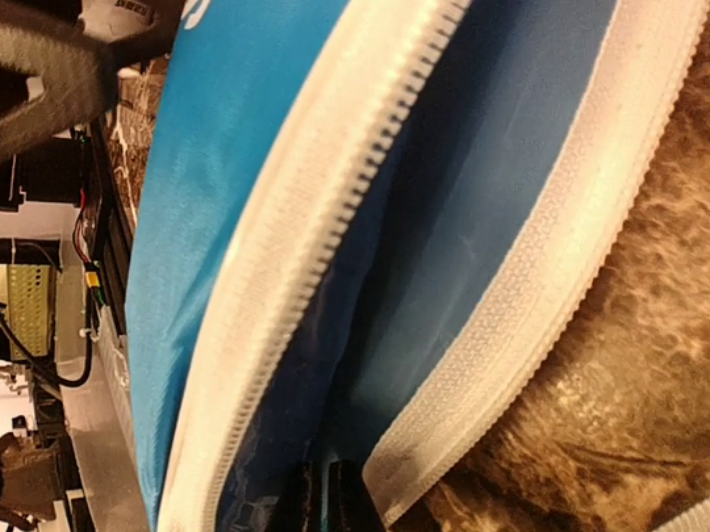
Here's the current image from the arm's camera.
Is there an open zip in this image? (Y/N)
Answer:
Y
